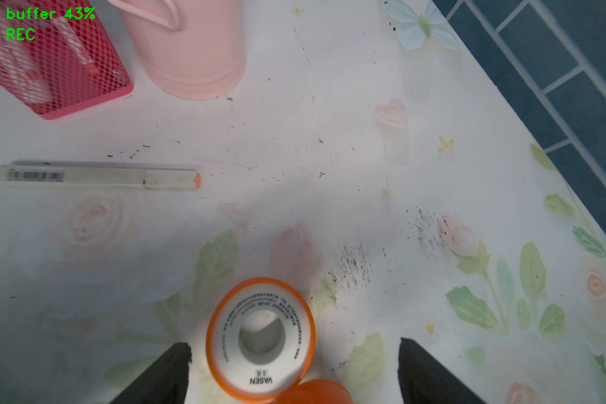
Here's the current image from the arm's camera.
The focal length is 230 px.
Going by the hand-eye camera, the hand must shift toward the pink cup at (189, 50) up.
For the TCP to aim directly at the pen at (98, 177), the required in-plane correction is 14.0 cm to the left and 3.6 cm up.
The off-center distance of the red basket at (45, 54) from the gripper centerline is 15.3 cm to the left.
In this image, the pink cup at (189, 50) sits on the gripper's left.
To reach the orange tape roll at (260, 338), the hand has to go left.
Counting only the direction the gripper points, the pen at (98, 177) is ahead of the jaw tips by 9.6 cm.
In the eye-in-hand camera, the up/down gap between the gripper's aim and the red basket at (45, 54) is 10.7 cm up.
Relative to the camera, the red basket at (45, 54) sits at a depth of 14.1 cm.
